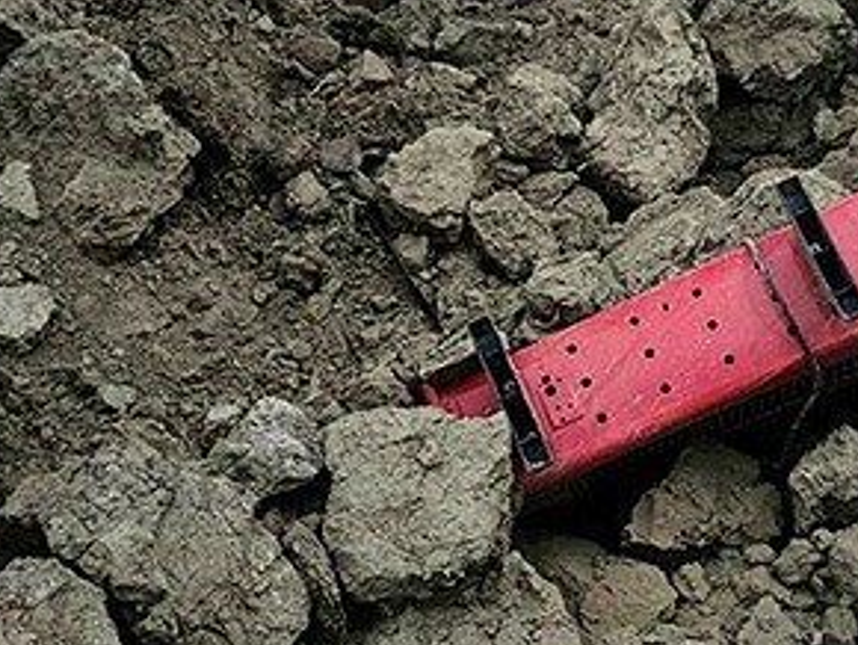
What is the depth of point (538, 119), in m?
3.312
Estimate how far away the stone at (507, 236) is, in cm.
308.0
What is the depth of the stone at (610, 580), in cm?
261.1
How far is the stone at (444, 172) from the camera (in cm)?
313.4
